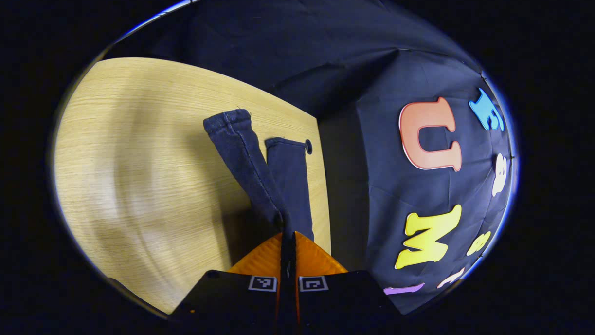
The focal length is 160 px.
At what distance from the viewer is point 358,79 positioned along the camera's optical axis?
0.52m

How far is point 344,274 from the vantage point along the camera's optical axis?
6.2 cm

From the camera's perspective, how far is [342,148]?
599 millimetres

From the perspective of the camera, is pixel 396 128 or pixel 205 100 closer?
pixel 205 100

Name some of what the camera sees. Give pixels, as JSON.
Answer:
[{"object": "jeans", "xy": [261, 173]}, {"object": "pale wooden table", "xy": [141, 187]}]

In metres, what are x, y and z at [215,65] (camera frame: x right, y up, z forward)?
(-0.340, 0.499, 0.458)

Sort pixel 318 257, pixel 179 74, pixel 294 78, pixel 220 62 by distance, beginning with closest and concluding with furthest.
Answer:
1. pixel 318 257
2. pixel 179 74
3. pixel 220 62
4. pixel 294 78

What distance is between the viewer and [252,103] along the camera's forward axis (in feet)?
1.00

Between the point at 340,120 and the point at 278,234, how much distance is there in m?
0.58

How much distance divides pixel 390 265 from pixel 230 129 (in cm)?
83.4

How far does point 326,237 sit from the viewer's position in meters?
0.62

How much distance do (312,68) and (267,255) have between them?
715 millimetres

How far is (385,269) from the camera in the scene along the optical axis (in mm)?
505

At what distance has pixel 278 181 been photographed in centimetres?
34.8

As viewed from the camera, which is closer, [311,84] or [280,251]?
[280,251]

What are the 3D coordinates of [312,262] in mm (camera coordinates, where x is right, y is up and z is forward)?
(11, -71, 85)

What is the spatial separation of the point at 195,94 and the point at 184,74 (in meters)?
0.05

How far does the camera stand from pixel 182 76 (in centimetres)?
14.9
